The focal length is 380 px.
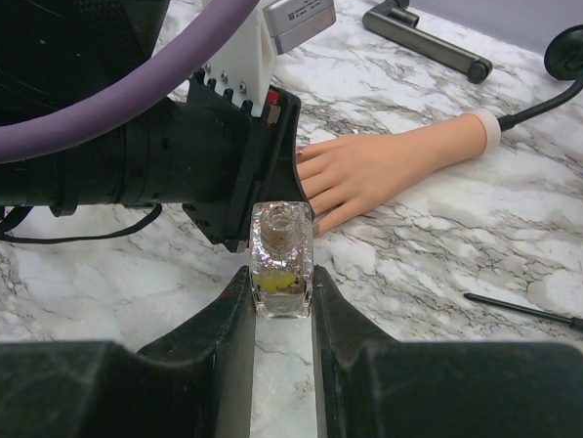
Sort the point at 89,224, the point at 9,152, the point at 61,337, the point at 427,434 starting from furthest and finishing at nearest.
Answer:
the point at 89,224
the point at 61,337
the point at 9,152
the point at 427,434

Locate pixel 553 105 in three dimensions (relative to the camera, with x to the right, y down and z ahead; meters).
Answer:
(0.279, -0.121, 0.398)

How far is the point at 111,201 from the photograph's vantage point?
188mm

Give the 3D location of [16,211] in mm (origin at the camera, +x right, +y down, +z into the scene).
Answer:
(-134, -4, 189)

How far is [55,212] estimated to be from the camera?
179mm

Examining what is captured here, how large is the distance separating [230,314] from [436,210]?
30.7 cm

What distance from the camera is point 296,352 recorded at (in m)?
0.281

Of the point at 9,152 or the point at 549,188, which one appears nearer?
the point at 9,152

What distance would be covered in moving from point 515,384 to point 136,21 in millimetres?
135

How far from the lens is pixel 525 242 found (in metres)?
0.343

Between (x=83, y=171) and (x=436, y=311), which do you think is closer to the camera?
(x=83, y=171)

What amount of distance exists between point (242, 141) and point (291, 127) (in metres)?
0.033

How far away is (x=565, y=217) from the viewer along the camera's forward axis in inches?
14.21

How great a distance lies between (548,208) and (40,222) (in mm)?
478

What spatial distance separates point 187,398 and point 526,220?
15.33 inches

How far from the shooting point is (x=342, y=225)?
35.0 centimetres

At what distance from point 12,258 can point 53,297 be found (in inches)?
2.28

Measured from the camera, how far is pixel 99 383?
3.5cm

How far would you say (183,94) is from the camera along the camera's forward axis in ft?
1.484

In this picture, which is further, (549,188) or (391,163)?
(549,188)

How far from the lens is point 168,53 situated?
0.078 m

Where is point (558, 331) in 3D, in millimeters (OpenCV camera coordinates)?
(212, 89, 293)

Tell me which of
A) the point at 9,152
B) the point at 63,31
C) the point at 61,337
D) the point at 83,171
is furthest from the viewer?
the point at 61,337
